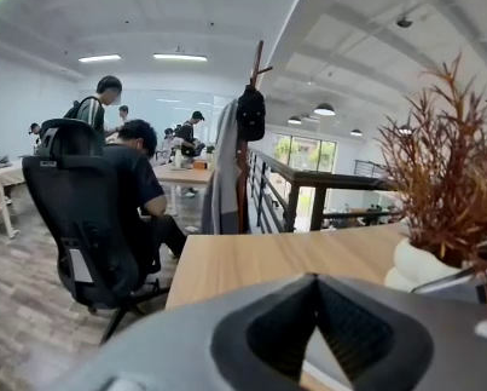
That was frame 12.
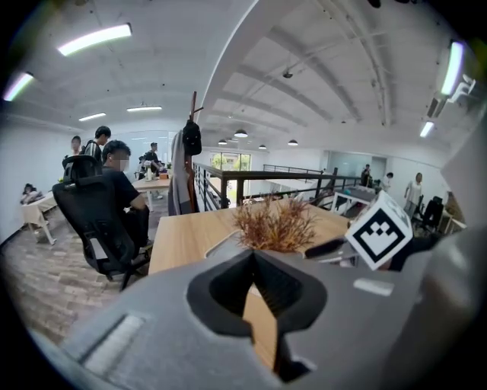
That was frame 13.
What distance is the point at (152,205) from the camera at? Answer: 6.9 ft
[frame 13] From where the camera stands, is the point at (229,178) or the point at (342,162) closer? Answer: the point at (229,178)
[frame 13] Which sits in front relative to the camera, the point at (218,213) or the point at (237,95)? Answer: the point at (218,213)
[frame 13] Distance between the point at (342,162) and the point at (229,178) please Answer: 23.6 ft
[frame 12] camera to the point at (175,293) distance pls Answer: 1.5 ft
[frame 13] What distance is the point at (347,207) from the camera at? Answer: 9.1 ft
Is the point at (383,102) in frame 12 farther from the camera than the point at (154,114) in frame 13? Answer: yep
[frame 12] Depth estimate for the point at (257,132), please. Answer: 3.2 ft
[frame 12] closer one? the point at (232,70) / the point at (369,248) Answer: the point at (369,248)
